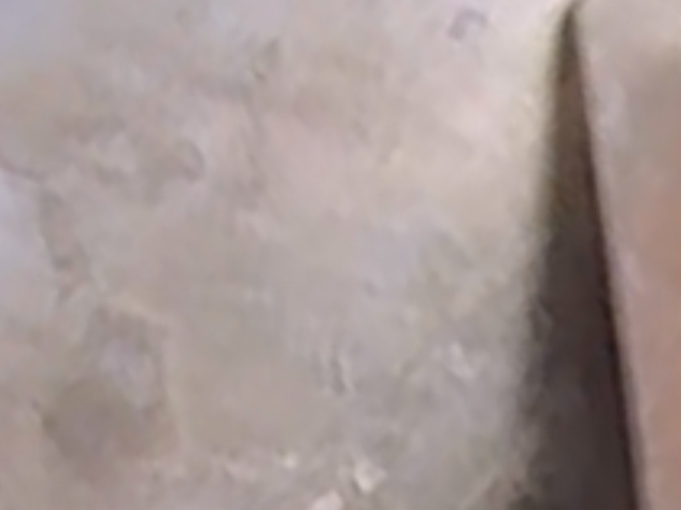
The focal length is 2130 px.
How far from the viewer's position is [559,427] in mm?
1268

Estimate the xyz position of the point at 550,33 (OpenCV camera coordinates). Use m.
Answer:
(0.117, -0.123, 1.189)

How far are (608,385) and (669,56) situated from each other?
0.197 metres

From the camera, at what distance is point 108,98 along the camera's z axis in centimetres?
105.3

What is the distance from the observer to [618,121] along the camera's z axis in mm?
1214

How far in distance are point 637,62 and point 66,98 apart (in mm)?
350

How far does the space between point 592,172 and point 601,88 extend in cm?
5.0

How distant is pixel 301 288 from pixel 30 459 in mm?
176

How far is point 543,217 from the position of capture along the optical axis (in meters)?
1.229

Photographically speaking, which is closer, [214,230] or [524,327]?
[214,230]

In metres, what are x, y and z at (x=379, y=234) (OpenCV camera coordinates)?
(0.021, -0.012, 1.173)

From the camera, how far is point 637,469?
4.051 ft

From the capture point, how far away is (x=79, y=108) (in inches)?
41.17

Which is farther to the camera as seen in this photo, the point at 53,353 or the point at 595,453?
the point at 595,453

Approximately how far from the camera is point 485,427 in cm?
124.3

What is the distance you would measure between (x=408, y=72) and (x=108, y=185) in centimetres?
18.7

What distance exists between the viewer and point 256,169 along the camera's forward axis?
3.670ft

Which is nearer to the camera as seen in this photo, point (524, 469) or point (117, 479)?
point (117, 479)

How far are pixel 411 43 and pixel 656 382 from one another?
258mm

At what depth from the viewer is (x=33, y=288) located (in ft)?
3.468

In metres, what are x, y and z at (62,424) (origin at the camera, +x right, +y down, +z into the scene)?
(-0.144, 0.088, 1.096)
